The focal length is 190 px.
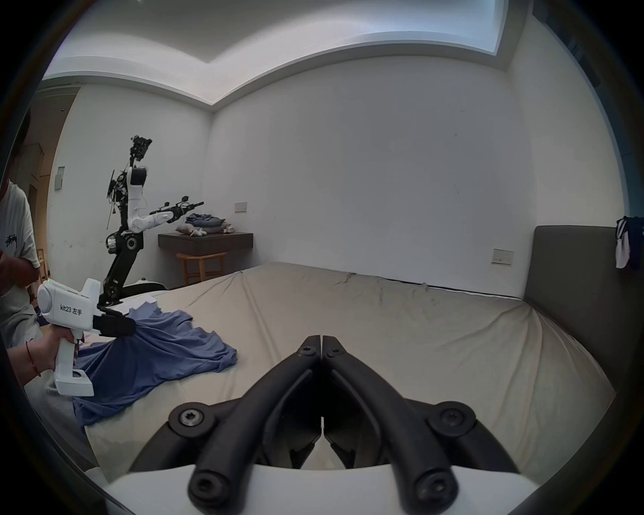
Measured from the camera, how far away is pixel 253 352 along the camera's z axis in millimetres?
462

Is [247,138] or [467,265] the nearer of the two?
[467,265]

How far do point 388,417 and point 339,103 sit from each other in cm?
169.4

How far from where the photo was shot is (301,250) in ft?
4.912

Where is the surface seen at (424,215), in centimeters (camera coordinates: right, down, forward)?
(65.2, -27.3, 108.6)

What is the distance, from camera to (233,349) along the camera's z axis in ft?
1.423

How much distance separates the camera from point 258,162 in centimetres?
155.9

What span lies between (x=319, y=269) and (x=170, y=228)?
1726 millimetres

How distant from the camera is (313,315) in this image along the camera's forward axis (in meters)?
0.712

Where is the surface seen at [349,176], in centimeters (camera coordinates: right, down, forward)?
(19.1, -57.1, 125.1)

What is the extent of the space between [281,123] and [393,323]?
1.744m

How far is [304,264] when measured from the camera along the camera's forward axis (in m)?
1.502

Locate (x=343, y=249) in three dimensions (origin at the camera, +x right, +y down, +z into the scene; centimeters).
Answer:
(15.4, -6.0, 135.1)

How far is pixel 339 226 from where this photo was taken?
1.336 m

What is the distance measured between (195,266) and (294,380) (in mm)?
1796

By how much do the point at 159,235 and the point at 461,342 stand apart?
8.160 ft

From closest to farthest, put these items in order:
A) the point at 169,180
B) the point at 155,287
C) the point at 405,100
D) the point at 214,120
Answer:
1. the point at 405,100
2. the point at 155,287
3. the point at 169,180
4. the point at 214,120

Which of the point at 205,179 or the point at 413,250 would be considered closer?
the point at 413,250

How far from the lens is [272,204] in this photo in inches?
61.10

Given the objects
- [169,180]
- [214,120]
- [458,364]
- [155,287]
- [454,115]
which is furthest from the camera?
[214,120]

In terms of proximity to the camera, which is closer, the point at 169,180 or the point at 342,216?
the point at 342,216

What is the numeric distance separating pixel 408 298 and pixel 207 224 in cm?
163.4

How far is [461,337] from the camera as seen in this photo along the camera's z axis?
1.704 feet
